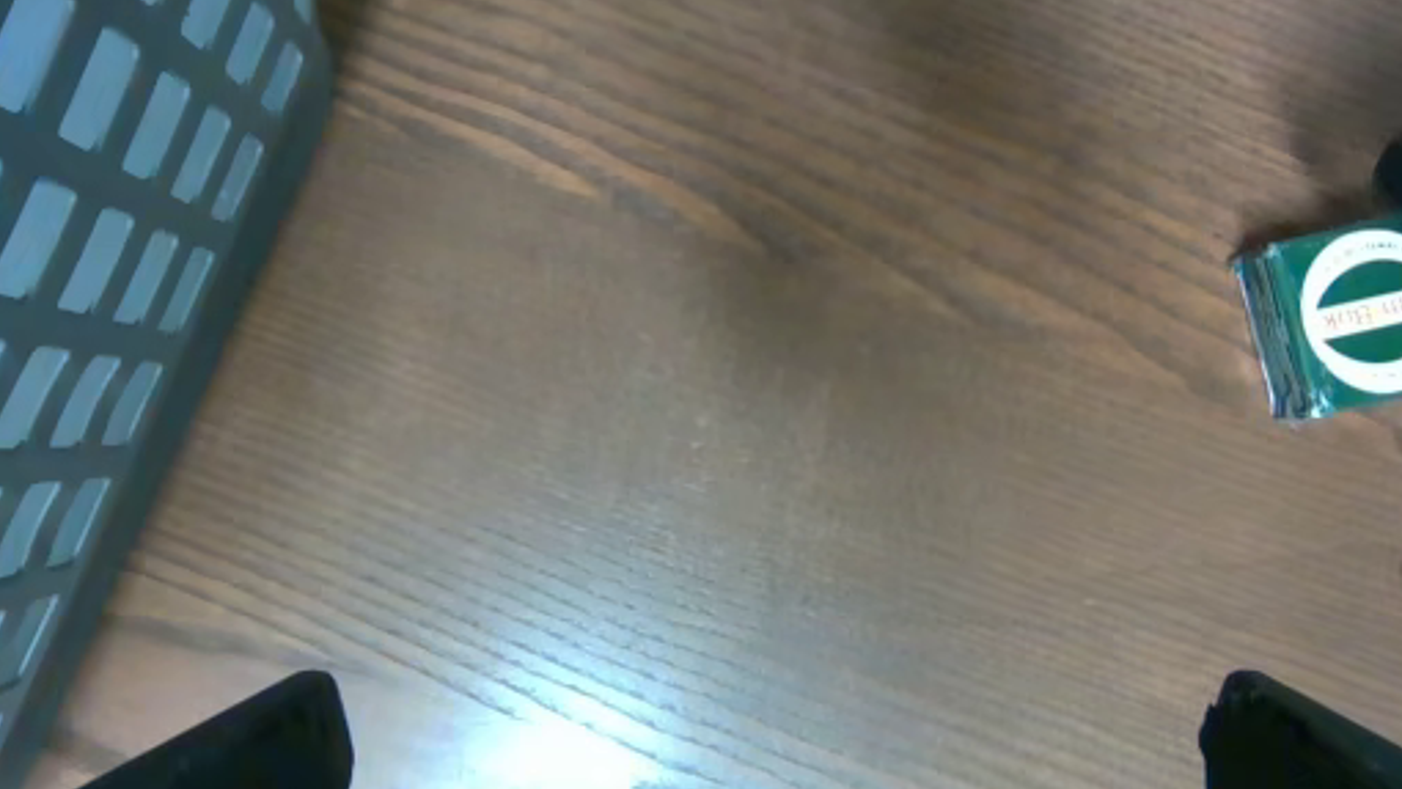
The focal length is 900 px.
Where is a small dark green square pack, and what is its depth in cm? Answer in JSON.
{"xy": [1351, 298], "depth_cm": 30.2}
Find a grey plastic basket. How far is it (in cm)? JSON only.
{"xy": [105, 59], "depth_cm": 19.5}
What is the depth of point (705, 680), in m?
0.311
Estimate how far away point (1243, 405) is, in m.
0.325
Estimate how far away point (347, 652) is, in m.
0.307
